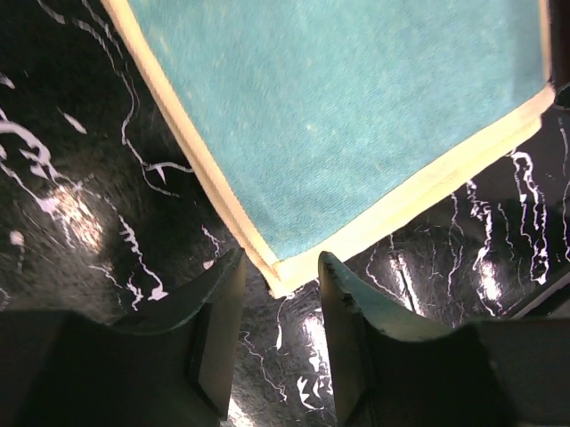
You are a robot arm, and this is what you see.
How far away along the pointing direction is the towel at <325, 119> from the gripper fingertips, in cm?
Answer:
8.2 cm.
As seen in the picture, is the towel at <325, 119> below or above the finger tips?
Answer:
Above.
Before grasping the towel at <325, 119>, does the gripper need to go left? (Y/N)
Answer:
N.
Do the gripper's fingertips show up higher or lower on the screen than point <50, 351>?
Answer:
Higher.
